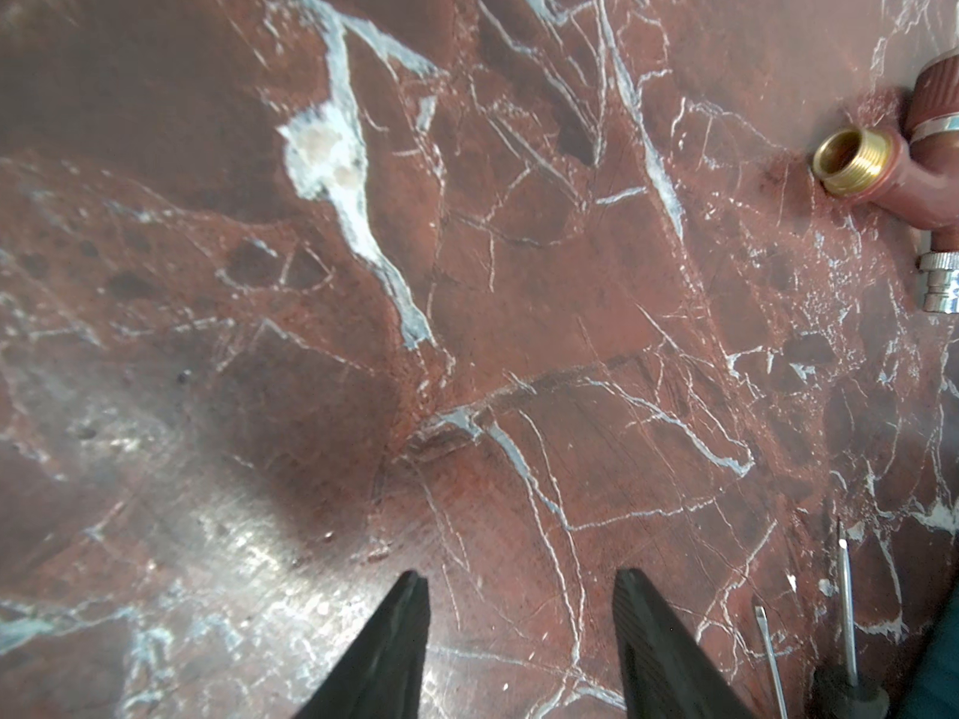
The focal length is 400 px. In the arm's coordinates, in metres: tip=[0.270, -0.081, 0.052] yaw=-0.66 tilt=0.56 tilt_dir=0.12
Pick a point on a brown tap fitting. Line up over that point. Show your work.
Brown tap fitting: at (919, 175)
Spot straight below the gripper: (470, 511)
Gap right in the image ≈ 0.188 m
Gap up in the image ≈ 0.114 m
Image right, in the arm's axes = (cos(yaw), sin(yaw)) = (cos(-0.66), sin(-0.66)) = (0.790, -0.613)
Image up, in the arm's axes = (-sin(yaw), cos(yaw)) = (0.613, 0.790)
Move = gap right · image right + gap up · image up = 0.188 · (0.790, -0.613) + 0.114 · (0.613, 0.790) = (0.218, -0.025) m
Goal = tip + move = (0.270, -0.081) + (0.218, -0.025) = (0.488, -0.106) m
Length of the move = √(0.218² + (-0.025)²) = 0.219 m
Lined up before the move (within 0.02 m)? 0.219 ≥ 0.02, so no
